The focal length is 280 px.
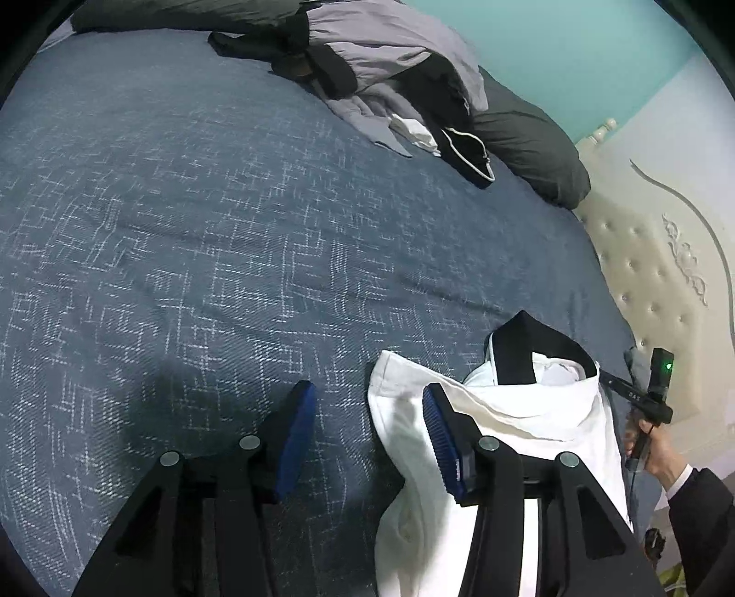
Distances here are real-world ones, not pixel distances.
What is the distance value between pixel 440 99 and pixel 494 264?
0.316 meters

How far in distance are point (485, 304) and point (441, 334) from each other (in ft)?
0.268

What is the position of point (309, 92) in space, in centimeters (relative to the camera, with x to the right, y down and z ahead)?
(-8.2, -29.4, 29.2)

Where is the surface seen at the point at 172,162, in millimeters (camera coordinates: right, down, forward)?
(-129, -96, 132)

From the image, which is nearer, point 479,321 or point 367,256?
point 367,256

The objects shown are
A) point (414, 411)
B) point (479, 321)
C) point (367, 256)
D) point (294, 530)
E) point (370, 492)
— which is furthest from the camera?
point (479, 321)

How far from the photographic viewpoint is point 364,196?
0.717ft

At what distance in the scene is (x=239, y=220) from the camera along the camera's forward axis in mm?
142

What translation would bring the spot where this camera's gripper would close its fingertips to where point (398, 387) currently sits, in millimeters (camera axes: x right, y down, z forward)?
(15, 4, 5)

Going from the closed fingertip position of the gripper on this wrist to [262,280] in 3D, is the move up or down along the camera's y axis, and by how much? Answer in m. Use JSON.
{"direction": "up", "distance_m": 0.049}

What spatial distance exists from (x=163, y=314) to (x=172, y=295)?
11 mm

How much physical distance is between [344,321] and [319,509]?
9.5 centimetres

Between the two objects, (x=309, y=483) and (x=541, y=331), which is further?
(x=541, y=331)

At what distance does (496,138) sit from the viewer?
0.653 meters

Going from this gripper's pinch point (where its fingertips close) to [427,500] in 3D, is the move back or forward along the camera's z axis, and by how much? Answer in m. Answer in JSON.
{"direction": "back", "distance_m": 0.031}

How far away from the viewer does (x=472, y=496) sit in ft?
0.204

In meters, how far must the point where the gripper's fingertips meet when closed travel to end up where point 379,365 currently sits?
0.010

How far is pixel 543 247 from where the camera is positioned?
51.0cm

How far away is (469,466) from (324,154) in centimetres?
24.7

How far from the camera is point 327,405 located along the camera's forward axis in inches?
4.77

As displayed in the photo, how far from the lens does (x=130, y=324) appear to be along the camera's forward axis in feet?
0.283

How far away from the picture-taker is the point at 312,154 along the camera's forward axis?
21.2 cm

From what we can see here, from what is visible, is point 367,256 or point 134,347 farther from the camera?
point 367,256

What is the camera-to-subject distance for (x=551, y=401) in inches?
7.57

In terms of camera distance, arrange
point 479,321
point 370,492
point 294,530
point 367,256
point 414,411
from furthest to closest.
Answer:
1. point 479,321
2. point 367,256
3. point 414,411
4. point 370,492
5. point 294,530

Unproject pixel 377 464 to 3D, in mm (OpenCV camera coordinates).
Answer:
(4, 74, 118)

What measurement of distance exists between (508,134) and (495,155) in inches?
3.46
